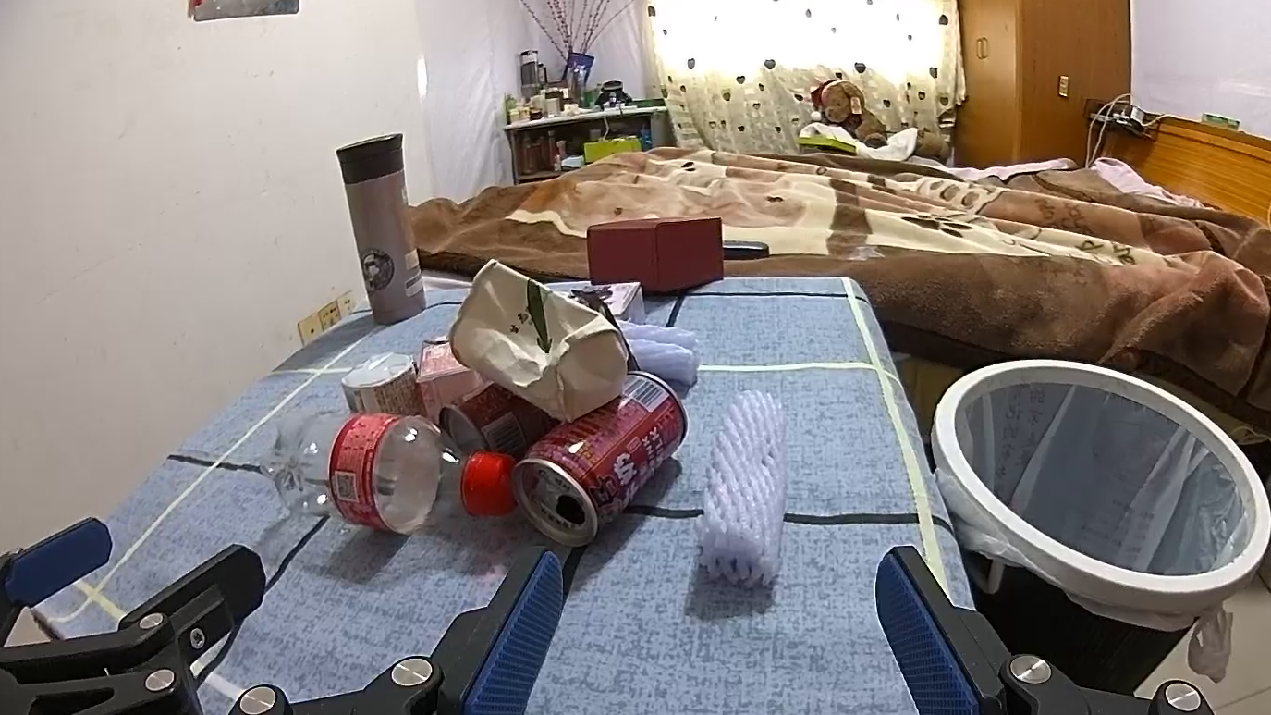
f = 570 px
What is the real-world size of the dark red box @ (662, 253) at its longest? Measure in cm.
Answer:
Somewhere around 13.1 centimeters.
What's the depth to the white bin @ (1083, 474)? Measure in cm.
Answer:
Estimated at 38.3 centimeters.
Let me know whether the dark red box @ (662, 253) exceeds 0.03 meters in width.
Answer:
yes
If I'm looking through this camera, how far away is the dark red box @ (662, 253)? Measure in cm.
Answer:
Looks like 49.6 centimeters.
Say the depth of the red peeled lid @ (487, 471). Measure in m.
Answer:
It's about 0.240 meters away.
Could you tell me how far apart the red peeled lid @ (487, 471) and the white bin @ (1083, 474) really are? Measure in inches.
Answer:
About 16.6 inches, straight-line.
